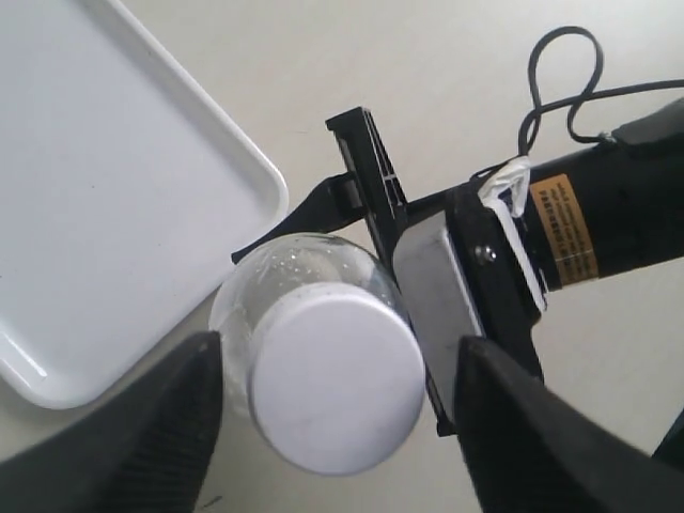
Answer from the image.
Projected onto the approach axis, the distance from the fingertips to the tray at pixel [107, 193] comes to 217 mm.
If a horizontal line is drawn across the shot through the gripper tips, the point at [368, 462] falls below it.
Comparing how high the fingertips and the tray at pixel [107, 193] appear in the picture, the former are lower.
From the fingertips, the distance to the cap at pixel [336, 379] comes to 3 mm.
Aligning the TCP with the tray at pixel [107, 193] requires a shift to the left.
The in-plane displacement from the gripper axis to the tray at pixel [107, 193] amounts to 146 mm left and 21 mm down.
